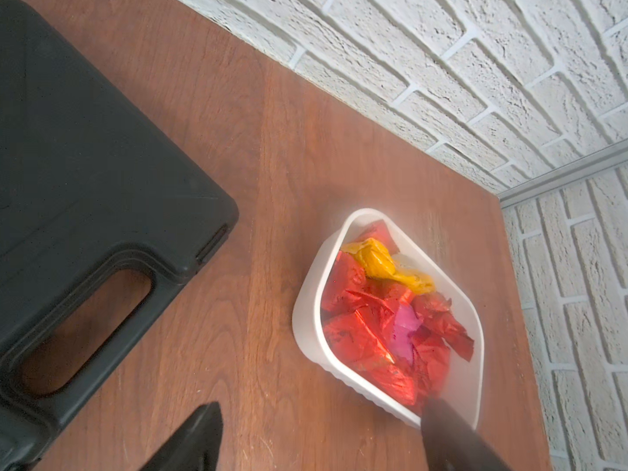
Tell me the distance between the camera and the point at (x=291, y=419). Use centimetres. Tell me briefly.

The point at (x=291, y=419) sits about 27.2 centimeters away.

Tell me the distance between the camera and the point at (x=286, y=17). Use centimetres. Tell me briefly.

The point at (x=286, y=17) sits about 37.4 centimeters away.

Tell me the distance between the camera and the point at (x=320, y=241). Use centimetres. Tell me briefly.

The point at (x=320, y=241) sits about 35.2 centimeters away.

